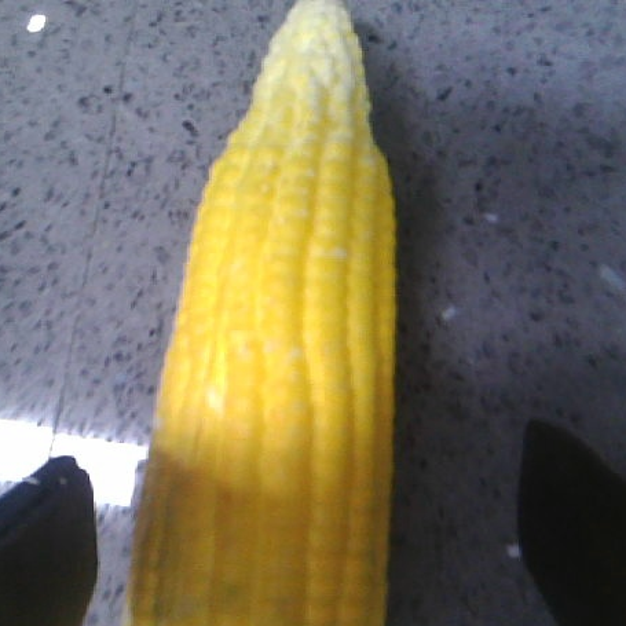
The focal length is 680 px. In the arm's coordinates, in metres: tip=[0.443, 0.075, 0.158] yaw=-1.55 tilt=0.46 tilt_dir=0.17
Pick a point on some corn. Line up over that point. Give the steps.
Corn: at (262, 556)
Where the gripper would land: (316, 497)
Error right in the picture ~ -0.009 m
Error up in the picture ~ -0.010 m
Picture right, in the arm's axes = (cos(yaw), sin(yaw)) = (cos(-1.55), sin(-1.55)) = (0.021, -1.000)
Picture up, in the arm's axes = (-sin(yaw), cos(yaw)) = (1.000, 0.021)
Move = error right * picture right + error up * picture up = -0.009 * (0.021, -1.000) + (-0.010) * (1.000, 0.021) = (-0.010, 0.009) m
Goal = tip + move = (0.443, 0.075) + (-0.010, 0.009) = (0.433, 0.084) m
Distance to move = sqrt((-0.010)**2 + 0.009**2) = 0.013 m
Lined up before moving (within 0.02 m)? 0.013 < 0.02, so yes
